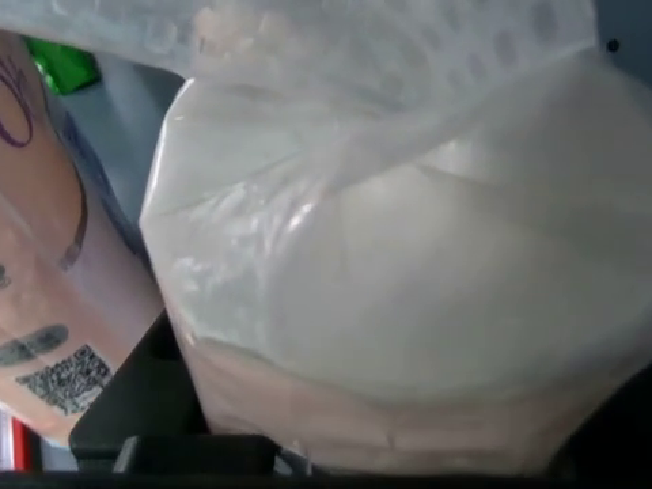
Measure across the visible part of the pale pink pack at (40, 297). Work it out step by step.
Actual size ≈ 14.8 cm
Opposite edges: (40, 82), (40, 432)
Apparent size = 432 - 82 = 350 px
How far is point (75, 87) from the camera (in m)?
0.47
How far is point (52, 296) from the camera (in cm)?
15.4
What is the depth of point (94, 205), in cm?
17.1
